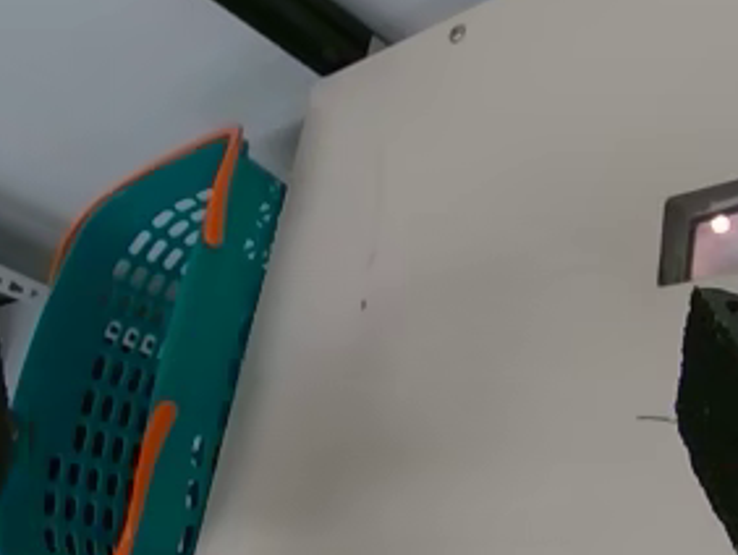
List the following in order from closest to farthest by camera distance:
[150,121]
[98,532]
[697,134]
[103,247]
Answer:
1. [697,134]
2. [98,532]
3. [103,247]
4. [150,121]

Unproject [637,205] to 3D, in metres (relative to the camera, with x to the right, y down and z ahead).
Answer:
(0.143, -0.038, 0.544)

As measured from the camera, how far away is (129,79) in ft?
3.36

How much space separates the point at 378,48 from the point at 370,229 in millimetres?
197

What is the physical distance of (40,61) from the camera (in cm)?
102.4

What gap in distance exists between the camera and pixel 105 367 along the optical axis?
96.1 cm

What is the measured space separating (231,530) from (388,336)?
0.18m

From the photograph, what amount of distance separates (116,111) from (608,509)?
76.6 centimetres

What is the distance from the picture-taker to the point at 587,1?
25.27 inches

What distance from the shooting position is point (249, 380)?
75.5 cm

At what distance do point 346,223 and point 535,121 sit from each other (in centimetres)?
17.1

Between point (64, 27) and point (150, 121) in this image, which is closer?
point (64, 27)

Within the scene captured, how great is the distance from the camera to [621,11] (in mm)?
615

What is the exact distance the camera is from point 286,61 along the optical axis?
93.4 centimetres

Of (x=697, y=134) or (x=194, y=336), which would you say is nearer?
(x=697, y=134)

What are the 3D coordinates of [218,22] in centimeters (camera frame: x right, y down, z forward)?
(-12.9, -21.9, 90.3)

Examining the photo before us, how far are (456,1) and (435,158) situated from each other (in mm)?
173

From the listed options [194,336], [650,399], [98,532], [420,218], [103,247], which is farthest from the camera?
[103,247]

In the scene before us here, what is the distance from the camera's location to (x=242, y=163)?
81.5cm

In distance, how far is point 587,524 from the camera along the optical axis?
0.48m

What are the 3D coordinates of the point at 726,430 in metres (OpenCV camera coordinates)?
(0.035, 0.015, 0.100)

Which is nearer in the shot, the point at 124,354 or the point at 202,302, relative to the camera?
the point at 202,302

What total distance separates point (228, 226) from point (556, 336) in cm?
31.6
